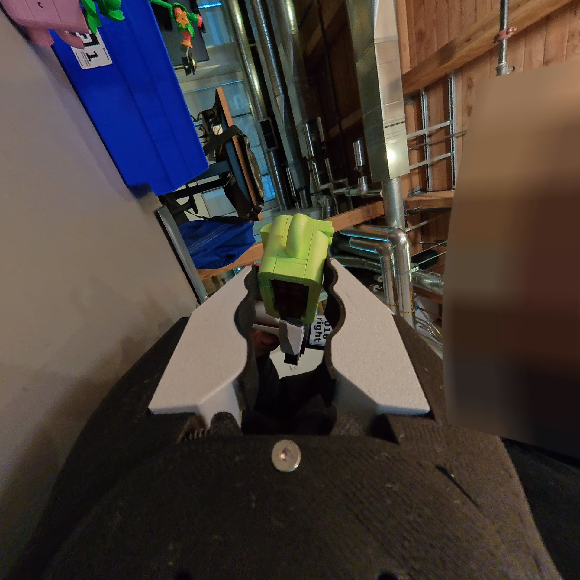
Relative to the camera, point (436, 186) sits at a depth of 3.0 m.
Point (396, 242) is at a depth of 2.6 m.
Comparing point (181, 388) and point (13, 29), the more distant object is point (13, 29).
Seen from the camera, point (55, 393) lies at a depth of 0.1 m.
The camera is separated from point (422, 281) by 2.8 m.
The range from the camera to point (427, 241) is 3.5 m.
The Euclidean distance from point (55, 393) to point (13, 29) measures 0.3 m.
